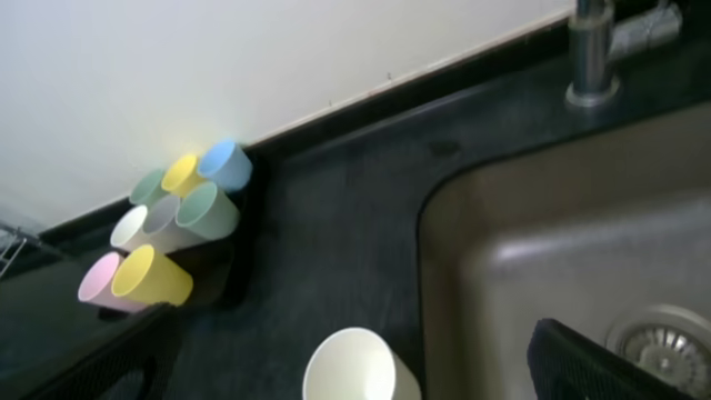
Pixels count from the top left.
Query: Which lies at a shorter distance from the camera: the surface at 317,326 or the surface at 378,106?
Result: the surface at 317,326
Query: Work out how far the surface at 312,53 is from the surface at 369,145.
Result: 154 millimeters
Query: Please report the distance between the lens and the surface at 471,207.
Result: 493 millimeters
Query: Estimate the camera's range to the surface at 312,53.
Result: 504 millimeters
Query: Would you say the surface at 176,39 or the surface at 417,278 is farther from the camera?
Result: the surface at 176,39
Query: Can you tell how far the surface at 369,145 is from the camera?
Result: 562 millimeters
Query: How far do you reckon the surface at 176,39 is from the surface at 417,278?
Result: 447 millimeters
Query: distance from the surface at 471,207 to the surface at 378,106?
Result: 205 millimeters
